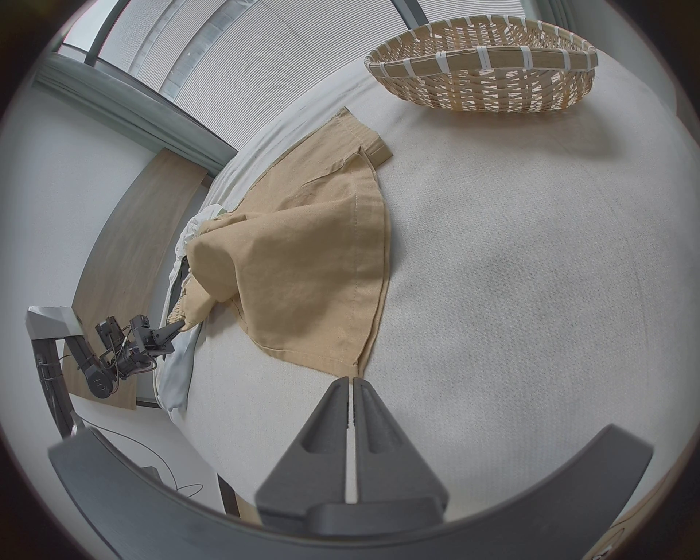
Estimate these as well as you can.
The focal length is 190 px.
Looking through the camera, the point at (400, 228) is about 14.1 centimetres away.
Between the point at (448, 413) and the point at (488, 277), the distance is 8.2 centimetres.
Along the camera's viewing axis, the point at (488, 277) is 9.6 centimetres out.
